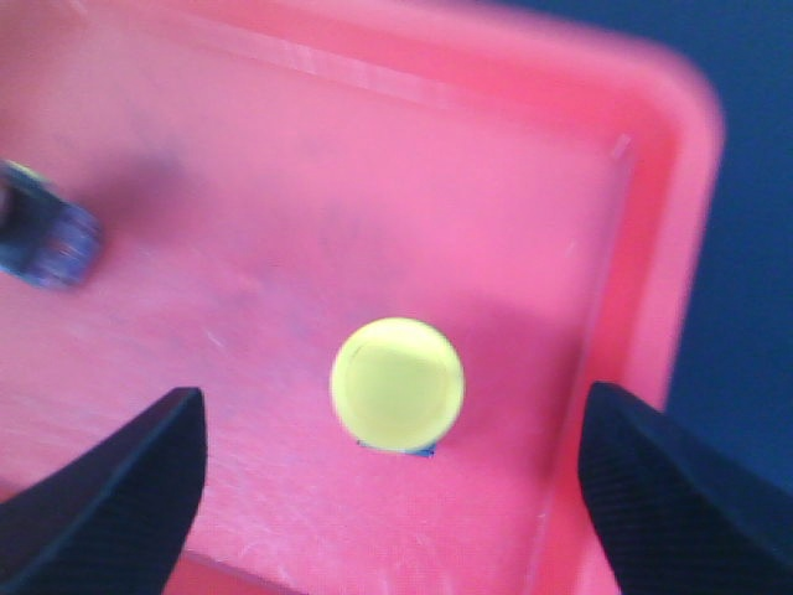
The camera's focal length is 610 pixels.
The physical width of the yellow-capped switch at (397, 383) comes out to 4 centimetres.
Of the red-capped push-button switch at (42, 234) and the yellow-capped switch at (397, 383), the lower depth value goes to the yellow-capped switch.
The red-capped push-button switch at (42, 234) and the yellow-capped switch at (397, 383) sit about 15 centimetres from each other.
